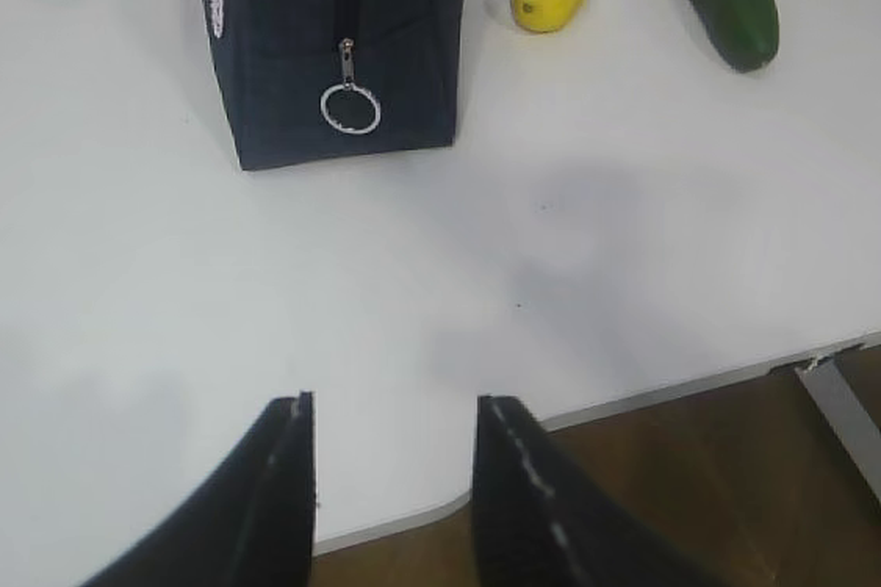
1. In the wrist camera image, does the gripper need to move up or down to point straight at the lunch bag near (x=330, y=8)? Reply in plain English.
Shift up, then it points at the lunch bag.
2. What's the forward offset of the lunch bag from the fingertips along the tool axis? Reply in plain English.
25.3 centimeters from the fingertips.
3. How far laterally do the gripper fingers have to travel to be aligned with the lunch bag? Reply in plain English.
Roughly 2.6 centimeters to the left.
